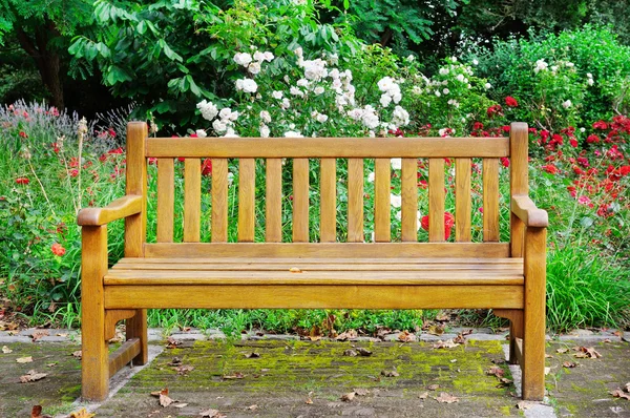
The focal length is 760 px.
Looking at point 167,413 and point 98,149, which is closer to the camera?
point 167,413

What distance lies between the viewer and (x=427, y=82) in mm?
8133

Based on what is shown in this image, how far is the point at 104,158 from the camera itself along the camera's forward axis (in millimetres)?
6570

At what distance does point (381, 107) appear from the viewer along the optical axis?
21.2 feet

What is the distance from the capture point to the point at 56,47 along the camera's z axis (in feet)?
34.3

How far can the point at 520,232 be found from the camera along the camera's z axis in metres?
3.59

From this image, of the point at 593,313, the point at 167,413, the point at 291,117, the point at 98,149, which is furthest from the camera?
the point at 98,149

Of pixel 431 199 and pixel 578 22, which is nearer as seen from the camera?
pixel 431 199

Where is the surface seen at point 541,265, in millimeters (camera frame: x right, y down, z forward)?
(886, 220, 2988)

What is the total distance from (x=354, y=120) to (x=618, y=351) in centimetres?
250

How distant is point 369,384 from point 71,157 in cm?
385

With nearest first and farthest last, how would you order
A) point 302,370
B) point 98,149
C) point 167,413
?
point 167,413
point 302,370
point 98,149

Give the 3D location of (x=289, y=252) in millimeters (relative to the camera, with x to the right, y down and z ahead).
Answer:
(-123, 209, 3658)

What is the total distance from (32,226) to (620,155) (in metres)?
4.50

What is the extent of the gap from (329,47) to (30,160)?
2641 millimetres

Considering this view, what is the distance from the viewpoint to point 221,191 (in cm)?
370

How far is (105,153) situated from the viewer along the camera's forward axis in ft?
22.0

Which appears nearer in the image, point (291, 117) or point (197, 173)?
point (197, 173)

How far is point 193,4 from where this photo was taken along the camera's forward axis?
6.85 m

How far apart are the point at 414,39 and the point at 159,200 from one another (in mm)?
8548

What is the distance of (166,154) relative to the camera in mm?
3633

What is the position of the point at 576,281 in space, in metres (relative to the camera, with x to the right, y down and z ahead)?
(1.46, 0.41, 4.26)

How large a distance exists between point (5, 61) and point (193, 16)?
25.9ft
